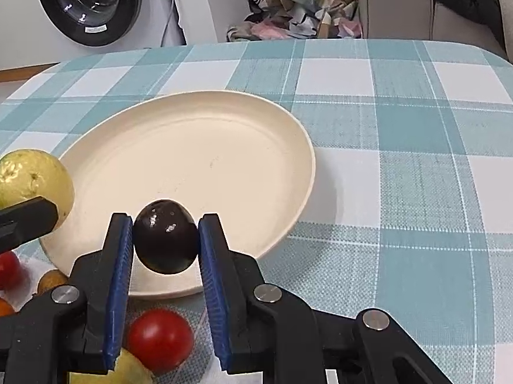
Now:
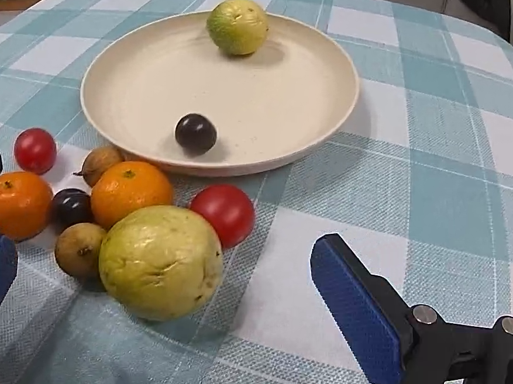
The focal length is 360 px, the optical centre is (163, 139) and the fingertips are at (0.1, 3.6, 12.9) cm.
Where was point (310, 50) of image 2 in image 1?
[269, 127]
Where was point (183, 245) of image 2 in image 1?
out of view
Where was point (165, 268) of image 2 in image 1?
out of view
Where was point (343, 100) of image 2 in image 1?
[300, 186]
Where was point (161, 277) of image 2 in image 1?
out of view
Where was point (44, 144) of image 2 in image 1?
[7, 263]
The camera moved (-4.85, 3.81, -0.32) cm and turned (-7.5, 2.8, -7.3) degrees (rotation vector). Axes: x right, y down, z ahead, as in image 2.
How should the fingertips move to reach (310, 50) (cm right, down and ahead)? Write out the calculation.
Match in image 1: (269, 127)
Lens distortion: too large to triangulate
Estimated depth ≈ 26.9 cm
Right of the camera ≈ 11.9 cm
Down from the camera ≈ -7.2 cm
From the fingertips = (right, down, depth) - fingertips = (11.9, -7.2, 26.9) - (0.1, 3.6, 12.9) = (11.8, -10.8, 14.0) cm
Would closing now pinch that exact spot? no
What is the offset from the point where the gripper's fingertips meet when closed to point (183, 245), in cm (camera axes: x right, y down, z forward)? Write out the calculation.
Match in image 1: out of view, so can't triangulate
Estimated depth ≈ 12.6 cm
Right of the camera ≈ 0.7 cm
Down from the camera ≈ 3.9 cm
From the fingertips = (right, down, depth) - fingertips = (0.7, 3.9, 12.6) - (0.1, 3.6, 12.9) = (0.6, 0.3, -0.3) cm
Would closing now pinch that exact spot? yes
